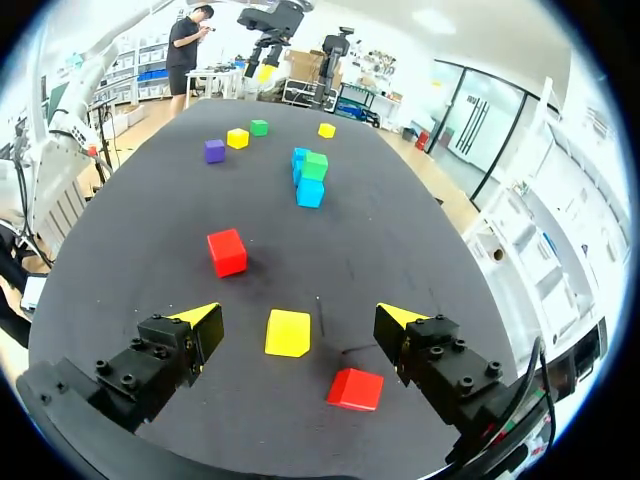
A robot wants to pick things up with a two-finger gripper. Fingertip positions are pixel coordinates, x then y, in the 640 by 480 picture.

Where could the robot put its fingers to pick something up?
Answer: [[292, 176], [328, 182]]

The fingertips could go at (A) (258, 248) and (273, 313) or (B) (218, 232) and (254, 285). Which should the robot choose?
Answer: B

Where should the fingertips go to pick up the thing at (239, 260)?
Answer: [[202, 266], [251, 252]]

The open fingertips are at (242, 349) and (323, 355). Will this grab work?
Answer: Yes

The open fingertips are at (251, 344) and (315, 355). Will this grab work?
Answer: Yes

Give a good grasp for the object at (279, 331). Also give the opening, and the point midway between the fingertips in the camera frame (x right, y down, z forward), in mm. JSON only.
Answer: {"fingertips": [[253, 333], [315, 341]], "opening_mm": 52, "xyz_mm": [-18, 86, 157]}

